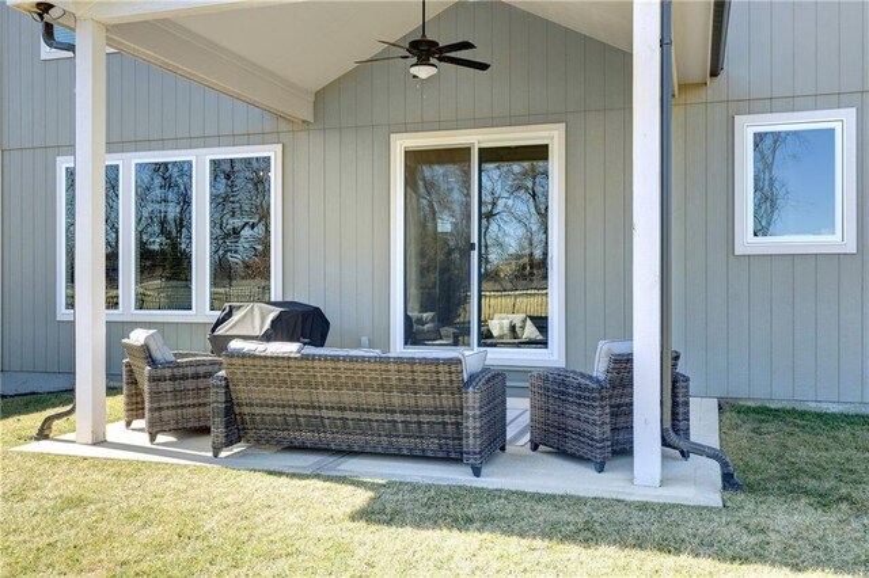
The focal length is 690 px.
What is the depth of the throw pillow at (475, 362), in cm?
411.3
